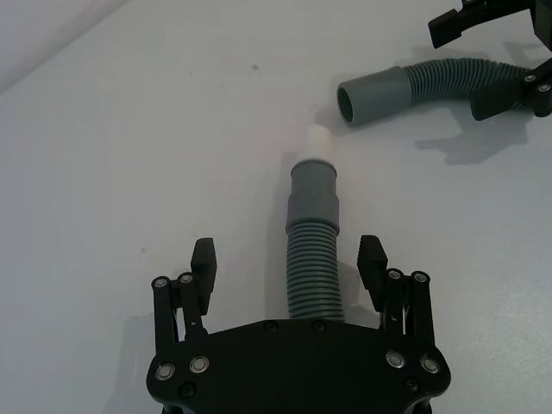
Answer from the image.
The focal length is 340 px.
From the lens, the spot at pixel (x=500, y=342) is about 14.1 centimetres away.
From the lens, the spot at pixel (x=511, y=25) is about 28.4 centimetres away.
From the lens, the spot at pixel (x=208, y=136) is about 19.9 centimetres away.
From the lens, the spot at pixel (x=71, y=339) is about 14.1 centimetres away.
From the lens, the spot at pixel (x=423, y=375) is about 8.8 centimetres away.
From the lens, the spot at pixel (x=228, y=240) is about 16.4 centimetres away.
